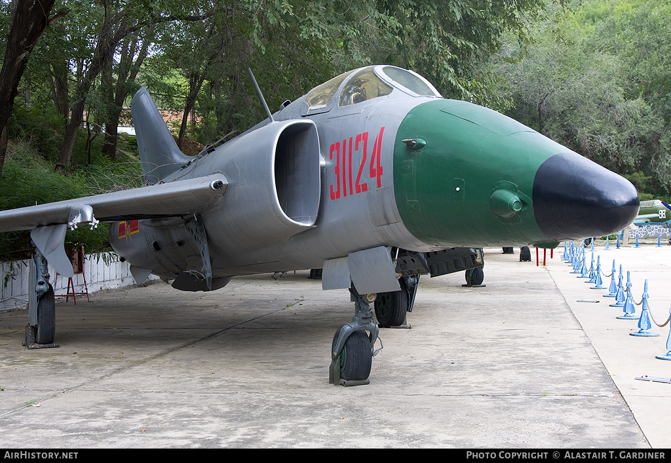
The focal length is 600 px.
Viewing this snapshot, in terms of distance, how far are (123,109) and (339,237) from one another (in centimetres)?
2042

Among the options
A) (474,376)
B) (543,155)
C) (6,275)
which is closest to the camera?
(543,155)

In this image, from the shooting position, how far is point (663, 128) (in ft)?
135

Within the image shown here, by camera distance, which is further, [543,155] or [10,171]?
[10,171]

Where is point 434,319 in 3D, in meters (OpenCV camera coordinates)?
(1.67, 1.50, 10.14)

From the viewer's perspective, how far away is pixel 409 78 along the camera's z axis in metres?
6.26

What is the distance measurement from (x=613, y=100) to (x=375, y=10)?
3054 centimetres

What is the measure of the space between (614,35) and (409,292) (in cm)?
4465

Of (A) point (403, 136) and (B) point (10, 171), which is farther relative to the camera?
(B) point (10, 171)

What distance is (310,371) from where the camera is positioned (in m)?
6.53

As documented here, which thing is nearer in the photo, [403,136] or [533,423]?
[533,423]

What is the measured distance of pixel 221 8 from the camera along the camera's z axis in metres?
14.1

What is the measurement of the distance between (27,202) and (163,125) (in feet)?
17.4

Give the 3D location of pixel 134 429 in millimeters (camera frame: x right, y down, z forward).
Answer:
(-1491, 1467, 4422)

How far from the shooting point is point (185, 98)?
26.3 m

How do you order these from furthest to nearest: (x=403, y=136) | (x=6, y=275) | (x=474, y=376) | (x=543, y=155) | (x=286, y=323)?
(x=6, y=275) → (x=286, y=323) → (x=474, y=376) → (x=403, y=136) → (x=543, y=155)

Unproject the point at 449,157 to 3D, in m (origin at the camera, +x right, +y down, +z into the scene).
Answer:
(0.93, -0.60, 4.85)

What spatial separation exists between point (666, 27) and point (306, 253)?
153 ft

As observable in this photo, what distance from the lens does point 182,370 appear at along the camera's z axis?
6.68m

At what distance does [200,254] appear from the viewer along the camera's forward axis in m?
7.66

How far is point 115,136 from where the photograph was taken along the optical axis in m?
22.3

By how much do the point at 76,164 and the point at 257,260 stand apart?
1603 centimetres

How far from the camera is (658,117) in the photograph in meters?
41.2
